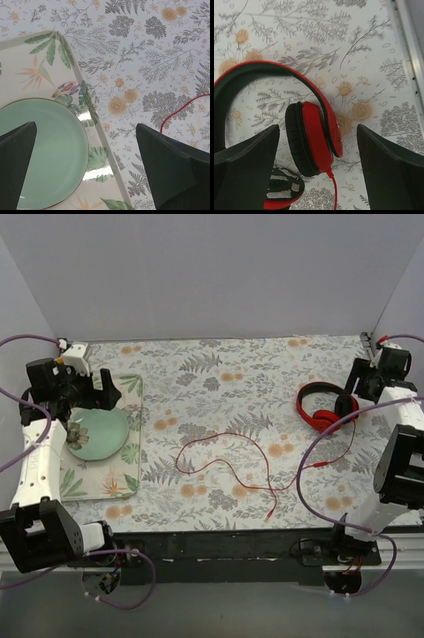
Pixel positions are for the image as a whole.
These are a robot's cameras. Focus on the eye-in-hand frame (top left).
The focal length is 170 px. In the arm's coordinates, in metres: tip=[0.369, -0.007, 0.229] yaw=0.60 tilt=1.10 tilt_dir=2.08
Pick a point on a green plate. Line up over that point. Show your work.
Green plate: at (38, 148)
Where the gripper would land: (71, 136)
Gap right in the picture ≈ -0.061 m
Gap up in the picture ≈ -0.024 m
Picture right, in the arm's axes = (cos(yaw), sin(yaw)) = (cos(0.60), sin(0.60)) = (0.825, 0.565)
Picture up, in the arm's axes = (-sin(yaw), cos(yaw)) = (-0.565, 0.825)
Move = gap right × picture right + gap up × picture up = -0.061 × (0.825, 0.565) + (-0.024) × (-0.565, 0.825) = (-0.037, -0.054) m
Goal = tip + move = (0.369, -0.007) + (-0.037, -0.054) = (0.332, -0.061) m
Length of the move = √((-0.037)² + (-0.054)²) = 0.065 m
Lined up before the move (within 0.02 m)? 0.065 ≥ 0.02, so no
